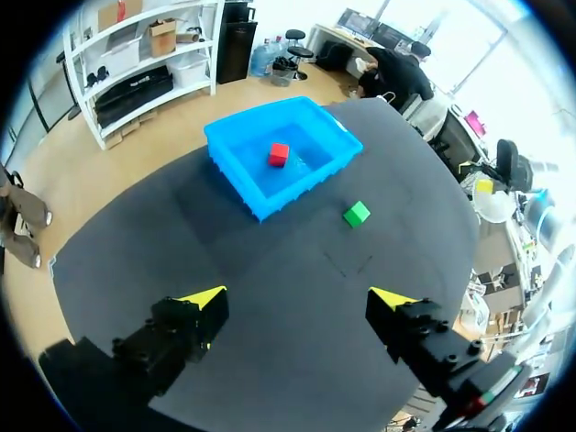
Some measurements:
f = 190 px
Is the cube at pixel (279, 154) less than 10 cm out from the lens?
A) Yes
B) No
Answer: B
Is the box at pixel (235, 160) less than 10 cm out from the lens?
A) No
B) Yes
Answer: A
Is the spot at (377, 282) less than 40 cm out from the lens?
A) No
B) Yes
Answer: B
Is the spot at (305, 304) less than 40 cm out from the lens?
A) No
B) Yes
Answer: B
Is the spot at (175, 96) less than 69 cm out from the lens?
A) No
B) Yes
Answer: A
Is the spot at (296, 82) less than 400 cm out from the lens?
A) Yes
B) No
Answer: A
